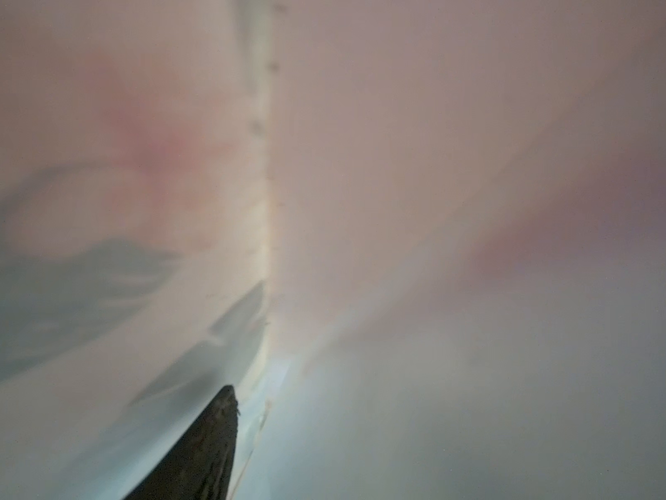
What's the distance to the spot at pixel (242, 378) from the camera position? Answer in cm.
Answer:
12.5
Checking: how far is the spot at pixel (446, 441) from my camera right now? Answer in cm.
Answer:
7.2
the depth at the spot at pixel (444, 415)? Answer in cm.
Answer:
10.0
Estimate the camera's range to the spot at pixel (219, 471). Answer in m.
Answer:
0.081
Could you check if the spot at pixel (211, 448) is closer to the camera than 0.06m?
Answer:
No.
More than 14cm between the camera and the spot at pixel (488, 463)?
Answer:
No.
